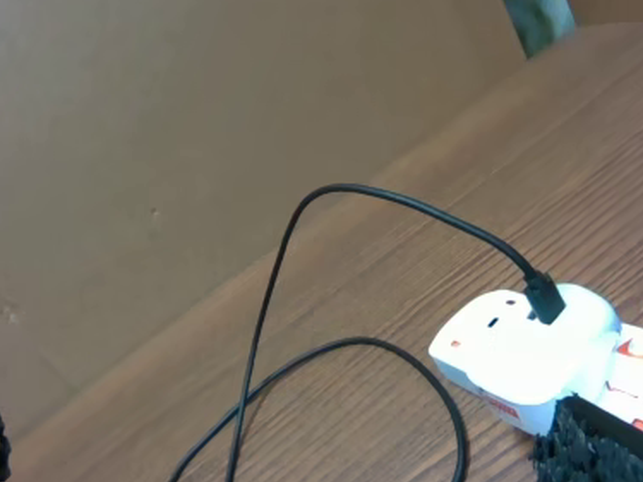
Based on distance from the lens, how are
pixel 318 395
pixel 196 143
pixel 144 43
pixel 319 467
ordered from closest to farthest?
pixel 319 467
pixel 318 395
pixel 144 43
pixel 196 143

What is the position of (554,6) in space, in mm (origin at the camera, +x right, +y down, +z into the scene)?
(301, -305, 727)

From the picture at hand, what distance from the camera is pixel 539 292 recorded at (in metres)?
0.264

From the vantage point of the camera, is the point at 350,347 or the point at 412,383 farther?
the point at 350,347

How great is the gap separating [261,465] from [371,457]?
0.085 meters

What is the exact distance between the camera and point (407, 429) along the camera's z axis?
13.58 inches

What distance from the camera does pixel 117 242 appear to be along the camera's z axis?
0.605 m

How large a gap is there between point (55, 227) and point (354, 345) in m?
0.356

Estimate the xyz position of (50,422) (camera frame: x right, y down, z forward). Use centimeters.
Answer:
(-30.3, 20.3, 60.6)

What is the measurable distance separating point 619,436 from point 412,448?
0.268 meters

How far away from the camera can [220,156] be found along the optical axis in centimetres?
61.7

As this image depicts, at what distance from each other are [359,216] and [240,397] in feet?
0.778

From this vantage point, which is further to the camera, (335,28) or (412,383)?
(335,28)

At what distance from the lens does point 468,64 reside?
2.246 feet

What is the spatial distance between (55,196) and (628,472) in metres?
0.596

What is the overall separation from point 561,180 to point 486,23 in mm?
300

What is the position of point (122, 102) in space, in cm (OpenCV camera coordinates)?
(-21.1, -14.7, 56.9)

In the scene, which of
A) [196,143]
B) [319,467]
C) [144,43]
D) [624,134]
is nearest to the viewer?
[319,467]

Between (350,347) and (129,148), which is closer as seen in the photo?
(350,347)

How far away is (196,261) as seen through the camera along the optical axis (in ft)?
2.095

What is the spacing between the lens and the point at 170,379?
538 millimetres

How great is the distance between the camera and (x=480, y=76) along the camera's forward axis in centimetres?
69.4

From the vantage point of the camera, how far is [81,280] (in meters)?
0.603
